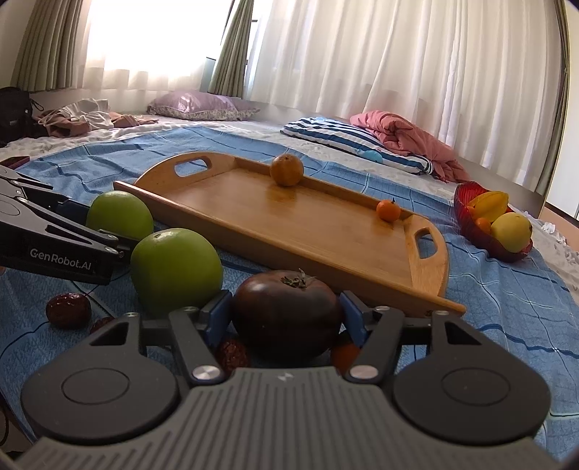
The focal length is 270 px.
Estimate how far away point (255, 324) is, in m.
0.12
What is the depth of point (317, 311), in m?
0.12
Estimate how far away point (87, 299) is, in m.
0.13
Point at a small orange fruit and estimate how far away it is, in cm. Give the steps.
Position in the image: (389, 211)
Edge pixels: (380, 201), (396, 220)
Size in the image = √((396 − 380)² + (220 − 201)²) = 25 px
Real size ≈ 3.7 cm
Depth = focal length × real size ÷ size in the image = 270 × 3.7 ÷ 25 = 40.0 cm
